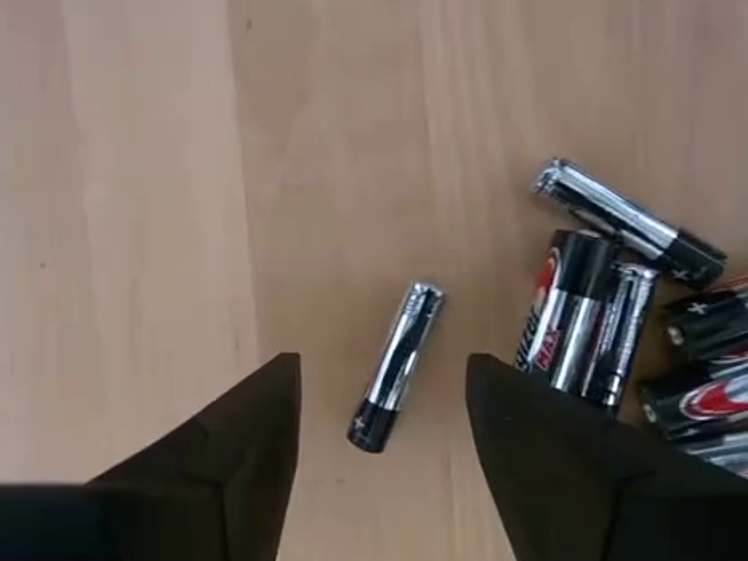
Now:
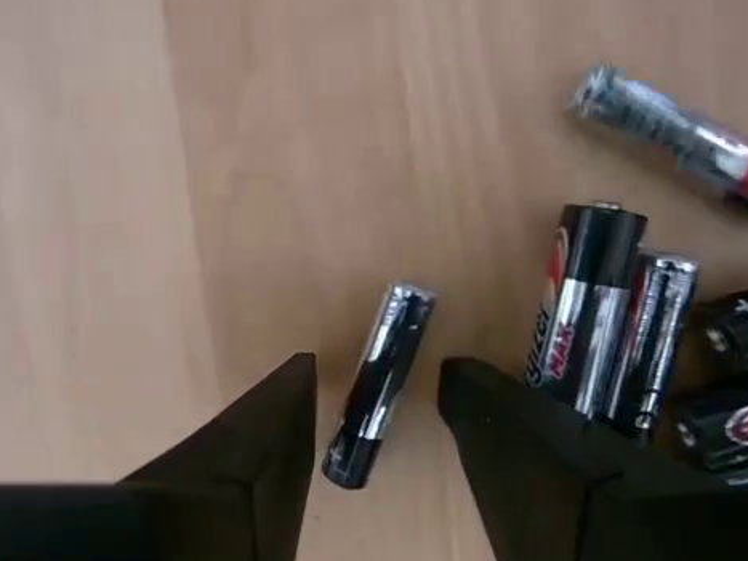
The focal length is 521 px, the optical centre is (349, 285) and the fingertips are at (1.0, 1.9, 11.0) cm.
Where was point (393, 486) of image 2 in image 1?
[406, 451]
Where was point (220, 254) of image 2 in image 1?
[267, 253]
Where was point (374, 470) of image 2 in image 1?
[390, 437]
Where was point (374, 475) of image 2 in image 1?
[390, 441]
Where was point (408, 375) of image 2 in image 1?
[423, 355]
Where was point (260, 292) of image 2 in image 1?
[305, 286]
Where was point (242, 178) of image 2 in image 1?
[290, 191]
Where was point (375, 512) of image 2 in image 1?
[390, 474]
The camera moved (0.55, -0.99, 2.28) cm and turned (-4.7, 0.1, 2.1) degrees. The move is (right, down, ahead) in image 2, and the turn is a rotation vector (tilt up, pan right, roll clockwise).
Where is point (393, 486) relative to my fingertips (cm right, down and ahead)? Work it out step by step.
In image 1: (406, 451)
Lens distortion: small
Corrected for the turn = (406, 451) rotated by (4.7, -0.1, -2.1) degrees = (409, 403)
Shift in y = 403 − 486 = -83 px
Pixels from centre = 403 − 285 = 118 px
Depth = (focal length × move down − pixels from centre × move ahead) / shift = (521 × (-0.99) − 118 × 2.28) / (-83) = (-515.79 − 269.04) / (-83) = -784.83 / (-83) = 9.5 cm
Right of the camera = (x − centre x) × depth / focal length = (393 − 349) × 9.5 / 521 = 0.8 cm
Down from the camera = (y − centre y) × depth / focal length = (486 − 285) × 9.5 / 521 = 3.7 cm
Offset = (right, down, depth) − fingertips = (0.8, 3.7, 9.5) − (1.0, 1.9, 11.0) = (-0.2, 1.8, -1.5) cm
Between the fingers? maybe
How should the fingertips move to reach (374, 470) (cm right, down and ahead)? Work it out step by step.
In image 1: (390, 437)
Lens distortion: small
Corrected for the turn = (390, 437) rotated by (4.7, -0.1, -2.1) degrees = (393, 390)
Shift in y = 390 − 470 = -80 px
Pixels from centre = 390 − 285 = 105 px
Depth = (focal length × move down − pixels from centre × move ahead) / shift = (521 × (-0.99) − 105 × 2.28) / (-80) = (-515.79 − 239.4) / (-80) = -755.19 / (-80) = 9.4 cm
Right of the camera = (x − centre x) × depth / focal length = (374 − 349) × 9.4 / 521 = 0.5 cm
Down from the camera = (y − centre y) × depth / focal length = (470 − 285) × 9.4 / 521 = 3.3 cm
Offset = (right, down, depth) − fingertips = (0.5, 3.3, 9.4) − (1.0, 1.9, 11.0) = (-0.5, 1.4, -1.6) cm
Between the fingers? yes
